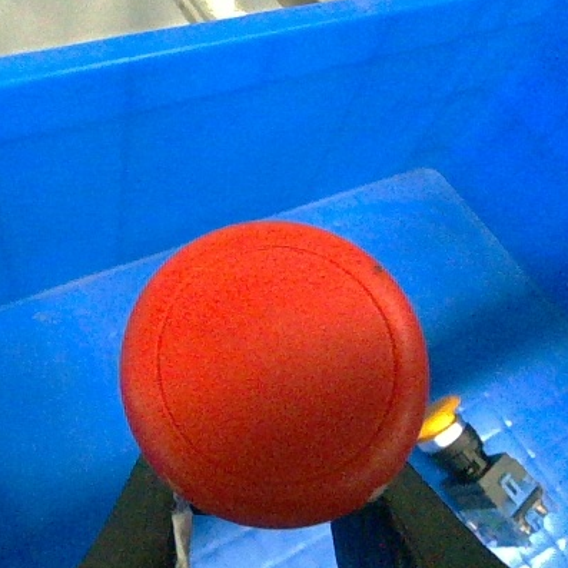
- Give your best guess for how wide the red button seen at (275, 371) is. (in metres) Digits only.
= 0.036
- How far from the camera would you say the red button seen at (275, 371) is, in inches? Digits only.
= 2.6
